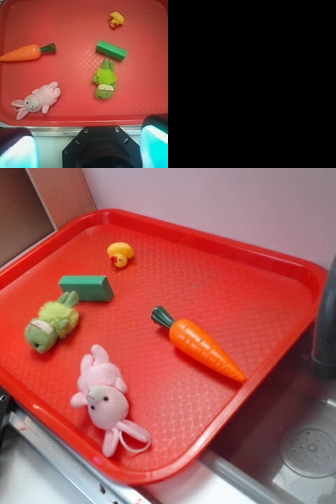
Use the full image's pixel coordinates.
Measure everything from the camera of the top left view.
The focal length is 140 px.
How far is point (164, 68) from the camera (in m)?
0.294
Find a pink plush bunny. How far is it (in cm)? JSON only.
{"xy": [36, 101], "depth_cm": 25.6}
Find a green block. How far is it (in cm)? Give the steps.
Position in the image: (111, 50)
Edges: (97, 44), (125, 57)
Apparent span = sqrt((125 - 97)**2 + (57 - 44)**2) = 31 px
Physical span ~ 6.1 cm
Distance = focal length * physical span / apparent span = 140 * 6.1 / 31 = 27.5 cm
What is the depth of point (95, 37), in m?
0.297
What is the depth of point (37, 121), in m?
0.269
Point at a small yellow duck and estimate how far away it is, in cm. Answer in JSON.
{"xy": [117, 19], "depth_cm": 28.8}
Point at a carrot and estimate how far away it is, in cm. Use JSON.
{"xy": [21, 53], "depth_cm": 27.3}
